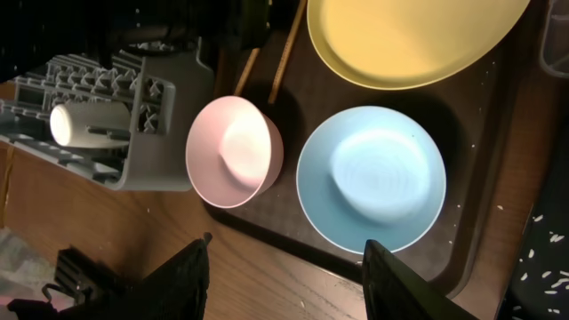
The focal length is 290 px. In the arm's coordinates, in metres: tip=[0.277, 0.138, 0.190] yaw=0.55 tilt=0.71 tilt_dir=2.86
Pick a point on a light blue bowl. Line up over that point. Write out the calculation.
Light blue bowl: pixel (372, 176)
Going straight down, the gripper lands at: (390, 211)
Offset right in the picture ≈ -0.016 m
Offset up in the picture ≈ 0.032 m
Picture right, in the arm's axes = (cos(yaw), sin(yaw)) = (cos(0.55), sin(0.55)) = (0.853, 0.523)
Picture up, in the arm's axes = (-sin(yaw), cos(yaw)) = (-0.523, 0.853)
Move = offset right × picture right + offset up × picture up = -0.016 × (0.853, 0.523) + 0.032 × (-0.523, 0.853) = (-0.030, 0.019) m
Goal = tip + move = (0.277, 0.138) + (-0.030, 0.019) = (0.247, 0.157) m
Distance to move = √((-0.030)² + 0.019²) = 0.036 m
Lined up before moving (within 0.02 m)? 0.036 ≥ 0.02, so no
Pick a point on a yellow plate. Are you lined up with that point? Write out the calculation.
Yellow plate: pixel (394, 44)
Going straight down, the gripper lands at: (390, 211)
Offset right in the picture ≈ 0.007 m
Offset up in the picture ≈ 0.154 m
Picture right, in the arm's axes = (cos(yaw), sin(yaw)) = (cos(0.55), sin(0.55)) = (0.853, 0.523)
Picture up, in the arm's axes = (-sin(yaw), cos(yaw)) = (-0.523, 0.853)
Move = offset right × picture right + offset up × picture up = 0.007 × (0.853, 0.523) + 0.154 × (-0.523, 0.853) = (-0.075, 0.135) m
Goal = tip + move = (0.277, 0.138) + (-0.075, 0.135) = (0.202, 0.273) m
Distance to move = √((-0.075)² + 0.135²) = 0.154 m
Lined up (within 0.02 m)? 0.154 ≥ 0.02, so no
